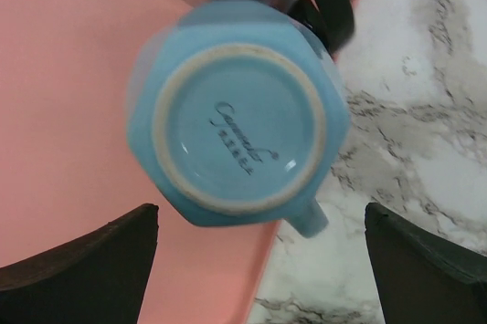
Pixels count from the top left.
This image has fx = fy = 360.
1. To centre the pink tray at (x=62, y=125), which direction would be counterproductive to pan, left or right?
right
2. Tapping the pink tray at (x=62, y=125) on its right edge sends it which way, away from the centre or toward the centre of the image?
away from the centre
